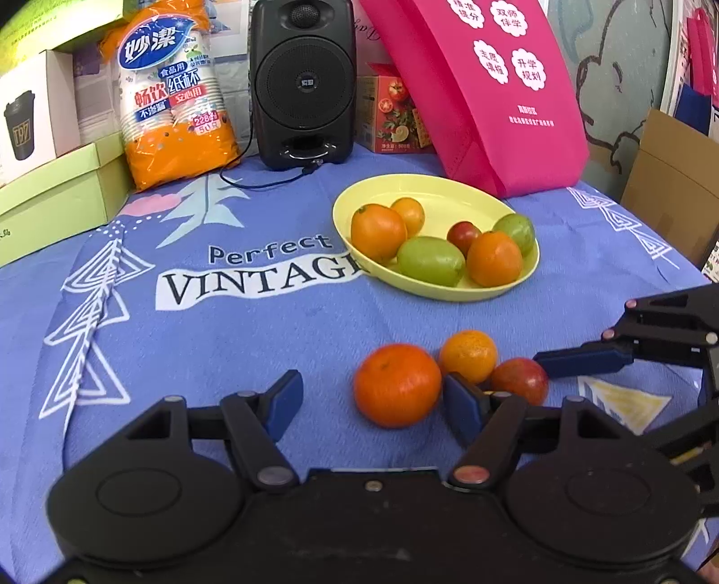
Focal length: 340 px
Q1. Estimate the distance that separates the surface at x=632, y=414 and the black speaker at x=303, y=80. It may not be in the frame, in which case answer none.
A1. 43.3 centimetres

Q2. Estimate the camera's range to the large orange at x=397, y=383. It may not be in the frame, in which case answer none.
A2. 14.1 centimetres

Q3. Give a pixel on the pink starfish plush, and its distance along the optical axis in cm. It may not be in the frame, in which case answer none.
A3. none

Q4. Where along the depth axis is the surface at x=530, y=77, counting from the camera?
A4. 38.3 centimetres

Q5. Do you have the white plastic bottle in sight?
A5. no

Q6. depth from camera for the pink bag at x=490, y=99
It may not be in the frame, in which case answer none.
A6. 33.6 centimetres

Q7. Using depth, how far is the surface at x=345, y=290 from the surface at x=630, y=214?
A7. 46.2 centimetres

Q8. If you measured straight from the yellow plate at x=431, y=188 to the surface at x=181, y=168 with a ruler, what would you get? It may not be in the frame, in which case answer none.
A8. 30.0 centimetres

